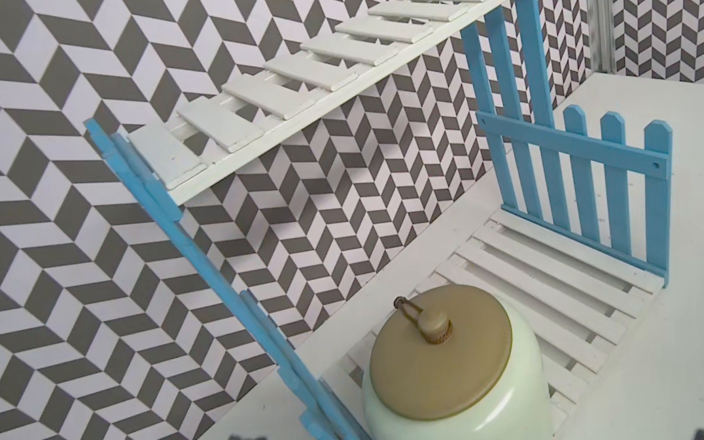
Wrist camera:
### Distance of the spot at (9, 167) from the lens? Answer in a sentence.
Looking through the camera, the spot at (9, 167) is about 14.8 inches away.

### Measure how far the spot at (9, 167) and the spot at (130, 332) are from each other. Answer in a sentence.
The actual distance between the spot at (9, 167) and the spot at (130, 332) is close to 6.1 inches.

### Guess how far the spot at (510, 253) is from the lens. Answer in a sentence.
The camera sees the spot at (510, 253) at a depth of 18.4 inches.

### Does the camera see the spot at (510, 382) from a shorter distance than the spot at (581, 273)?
Yes.

